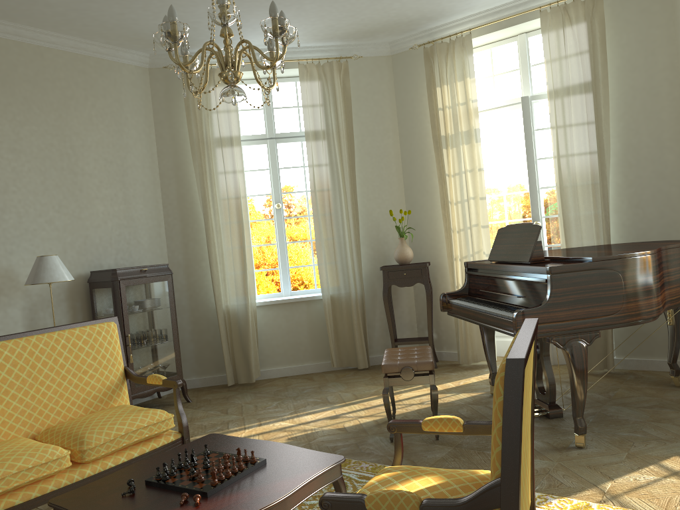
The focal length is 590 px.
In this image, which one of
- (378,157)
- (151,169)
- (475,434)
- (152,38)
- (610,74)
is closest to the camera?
(475,434)

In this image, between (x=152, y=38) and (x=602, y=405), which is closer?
(x=602, y=405)

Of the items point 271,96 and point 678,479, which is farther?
point 271,96

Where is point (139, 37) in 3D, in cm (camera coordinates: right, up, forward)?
(-196, 212, 573)

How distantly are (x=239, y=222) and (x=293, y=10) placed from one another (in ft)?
7.10

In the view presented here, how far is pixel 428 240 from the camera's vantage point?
6.60 meters

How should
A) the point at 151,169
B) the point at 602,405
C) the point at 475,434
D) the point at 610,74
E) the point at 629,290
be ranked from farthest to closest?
the point at 151,169, the point at 610,74, the point at 602,405, the point at 629,290, the point at 475,434

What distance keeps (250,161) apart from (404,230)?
1.94 meters

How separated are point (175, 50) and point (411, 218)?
448 cm

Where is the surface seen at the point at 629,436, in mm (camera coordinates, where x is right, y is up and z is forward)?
(1867, -1170, 3793)

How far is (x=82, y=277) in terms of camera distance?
559cm

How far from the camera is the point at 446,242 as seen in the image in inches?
247

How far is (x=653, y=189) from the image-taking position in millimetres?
5218

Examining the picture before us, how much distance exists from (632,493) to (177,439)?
8.14 feet

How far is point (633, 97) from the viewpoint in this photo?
17.3 feet

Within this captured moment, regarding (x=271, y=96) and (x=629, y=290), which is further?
(x=271, y=96)

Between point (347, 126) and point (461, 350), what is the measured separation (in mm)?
2723

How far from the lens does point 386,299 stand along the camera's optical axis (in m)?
6.31

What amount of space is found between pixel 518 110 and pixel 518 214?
1.09 meters

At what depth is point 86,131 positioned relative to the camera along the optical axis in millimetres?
5722

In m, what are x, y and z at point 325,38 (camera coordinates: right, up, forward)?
(-0.16, 2.30, 6.27)

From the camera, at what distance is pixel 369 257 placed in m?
6.69

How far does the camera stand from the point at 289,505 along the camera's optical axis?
2.26m
